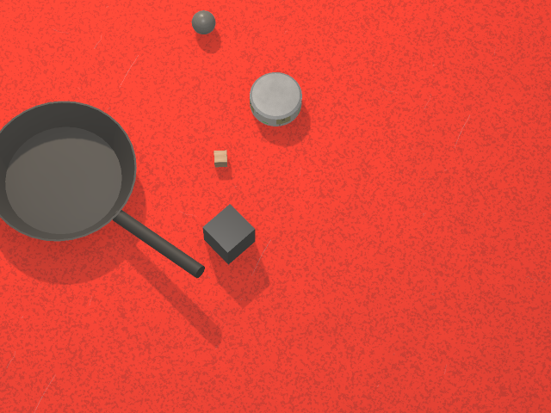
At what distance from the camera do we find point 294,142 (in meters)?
2.28

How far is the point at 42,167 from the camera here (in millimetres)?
2253

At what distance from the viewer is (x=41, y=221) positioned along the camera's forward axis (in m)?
2.22

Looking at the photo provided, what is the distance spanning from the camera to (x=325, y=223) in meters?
2.23

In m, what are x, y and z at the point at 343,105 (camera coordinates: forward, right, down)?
(2.304, 0.111, -0.166)

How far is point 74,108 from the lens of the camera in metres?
2.26

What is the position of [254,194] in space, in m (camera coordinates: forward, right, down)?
(2.245, -0.034, -0.020)

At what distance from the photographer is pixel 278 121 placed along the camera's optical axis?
2.27 metres

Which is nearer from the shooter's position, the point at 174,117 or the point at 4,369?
the point at 4,369

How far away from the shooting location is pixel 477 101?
231.0 cm

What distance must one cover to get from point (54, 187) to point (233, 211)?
0.30m

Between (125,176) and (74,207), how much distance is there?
0.309 feet

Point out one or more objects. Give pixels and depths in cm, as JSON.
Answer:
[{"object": "block", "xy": [220, 158], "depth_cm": 224.4}]

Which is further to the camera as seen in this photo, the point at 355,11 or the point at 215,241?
the point at 355,11

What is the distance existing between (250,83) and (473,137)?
0.38 meters

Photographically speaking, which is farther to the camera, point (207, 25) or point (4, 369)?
point (207, 25)

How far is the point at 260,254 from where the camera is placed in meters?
2.21

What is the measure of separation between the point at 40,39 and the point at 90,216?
33.4 centimetres
